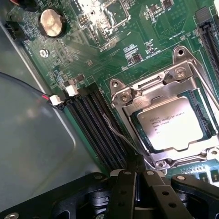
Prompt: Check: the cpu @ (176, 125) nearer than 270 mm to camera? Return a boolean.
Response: true

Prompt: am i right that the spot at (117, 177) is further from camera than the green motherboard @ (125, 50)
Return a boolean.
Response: false

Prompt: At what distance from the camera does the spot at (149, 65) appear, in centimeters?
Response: The spot at (149, 65) sits about 13.6 cm away.

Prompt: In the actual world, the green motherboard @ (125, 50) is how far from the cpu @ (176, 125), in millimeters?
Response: They're about 71 mm apart.

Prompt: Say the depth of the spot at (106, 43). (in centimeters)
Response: Close to 14.2 cm.

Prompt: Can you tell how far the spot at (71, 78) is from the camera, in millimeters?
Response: The depth is 165 mm.

